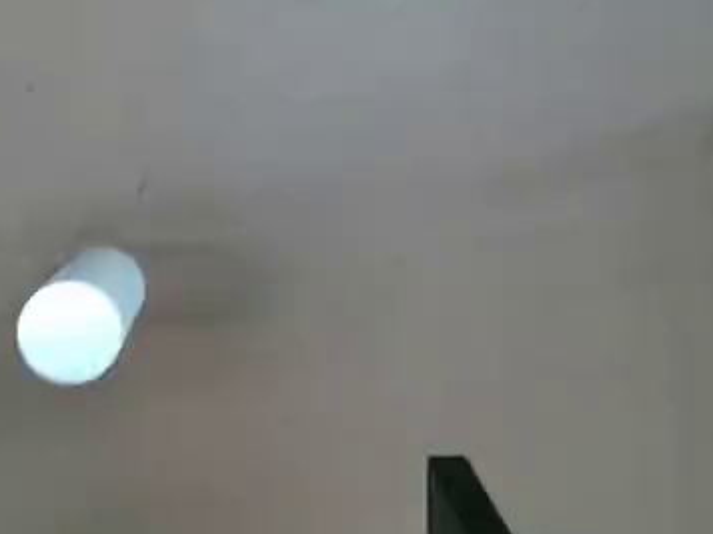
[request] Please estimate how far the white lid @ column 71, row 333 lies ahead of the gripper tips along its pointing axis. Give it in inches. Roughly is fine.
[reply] 10in forward.
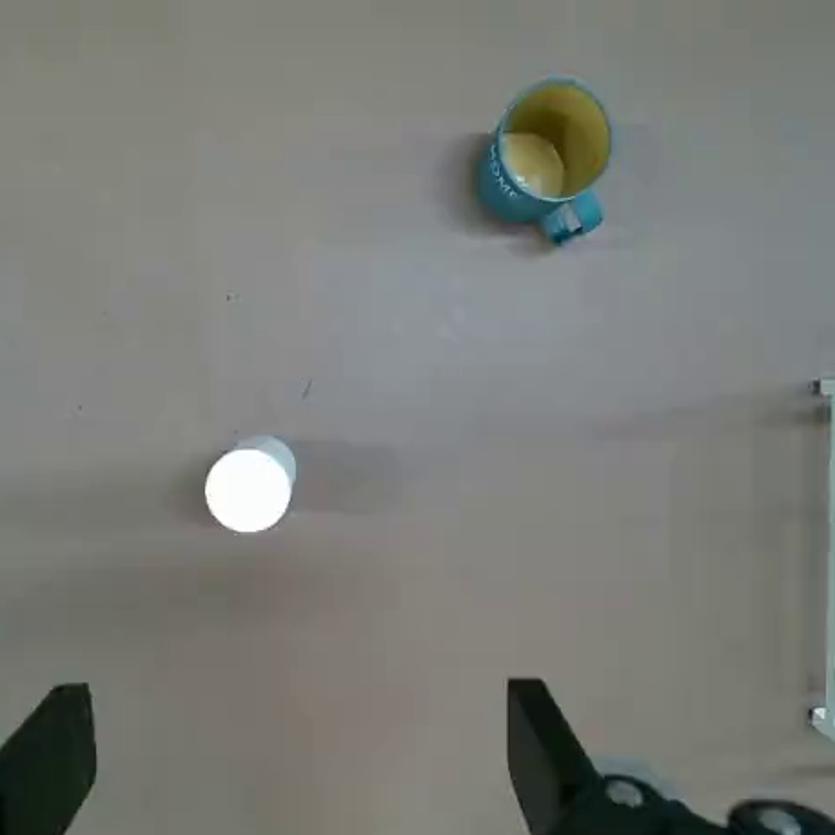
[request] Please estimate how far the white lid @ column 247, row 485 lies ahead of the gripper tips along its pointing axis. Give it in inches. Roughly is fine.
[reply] 13in forward.
